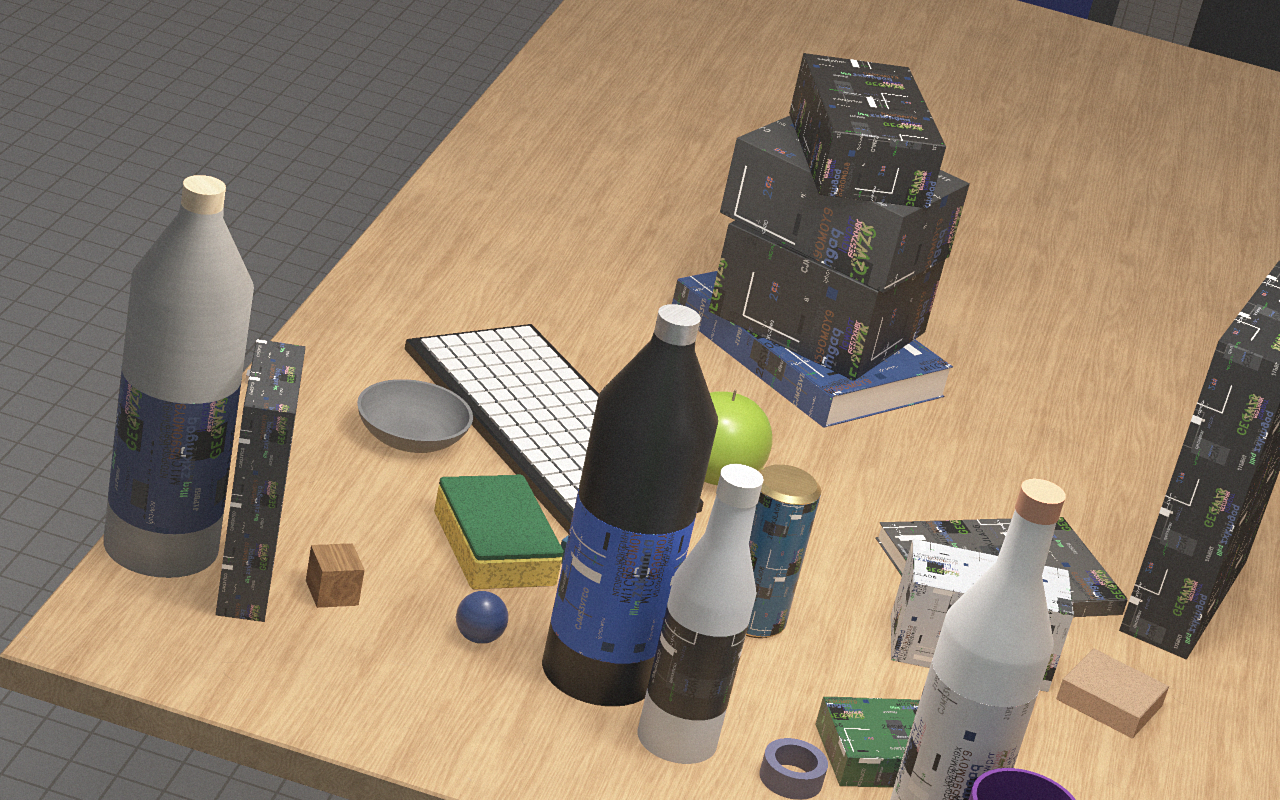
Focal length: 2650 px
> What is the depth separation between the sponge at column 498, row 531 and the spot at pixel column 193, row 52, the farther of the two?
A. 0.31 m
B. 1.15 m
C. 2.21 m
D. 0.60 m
C
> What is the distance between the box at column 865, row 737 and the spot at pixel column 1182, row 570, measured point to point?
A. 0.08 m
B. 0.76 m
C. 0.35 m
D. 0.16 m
C
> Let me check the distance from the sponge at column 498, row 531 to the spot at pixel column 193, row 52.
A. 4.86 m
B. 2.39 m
B
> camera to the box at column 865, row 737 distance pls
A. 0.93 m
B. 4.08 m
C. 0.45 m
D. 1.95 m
D
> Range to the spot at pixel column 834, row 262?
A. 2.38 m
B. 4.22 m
A
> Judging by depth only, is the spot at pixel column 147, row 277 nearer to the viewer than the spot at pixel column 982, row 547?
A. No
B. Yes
B
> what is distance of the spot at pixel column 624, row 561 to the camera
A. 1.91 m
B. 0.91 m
A
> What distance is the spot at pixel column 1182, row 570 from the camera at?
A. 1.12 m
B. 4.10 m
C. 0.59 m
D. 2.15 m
D
